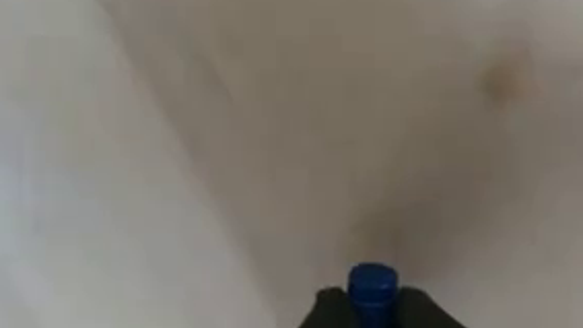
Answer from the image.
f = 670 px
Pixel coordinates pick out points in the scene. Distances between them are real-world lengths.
Straight-line distance, the spot at pixel x=569, y=5 to the spot at pixel x=299, y=73: 4.1 centimeters.
The distance between the camera and the spot at pixel x=244, y=174 comes out to 11.2 centimeters.
A straight line from the spot at pixel x=474, y=203 to the spot at pixel x=244, y=174 would be 3.8 centimeters long.
The camera sees the spot at pixel x=569, y=5 at a depth of 9.7 centimeters.
The spot at pixel x=565, y=116 appears at a camera distance of 10.3 centimeters.
Along the camera's viewing axis, the spot at pixel x=264, y=230 is 11.5 centimeters out.
